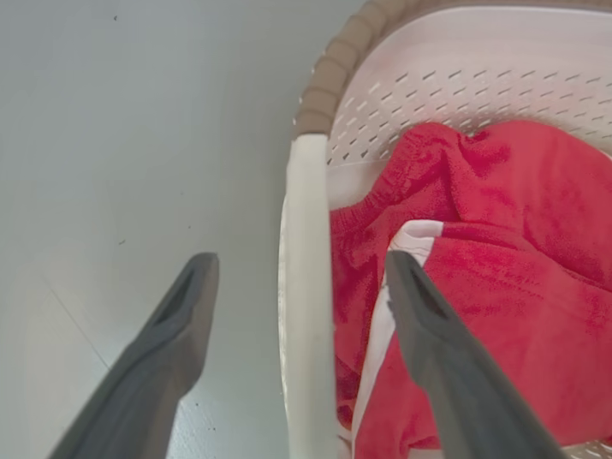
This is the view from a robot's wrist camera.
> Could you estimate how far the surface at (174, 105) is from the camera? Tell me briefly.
10.0 inches or so.
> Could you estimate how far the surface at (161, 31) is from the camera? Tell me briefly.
10.0 inches or so.
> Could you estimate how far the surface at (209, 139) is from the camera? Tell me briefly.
10.1 inches or so.
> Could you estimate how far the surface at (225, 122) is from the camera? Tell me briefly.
10.2 inches or so.
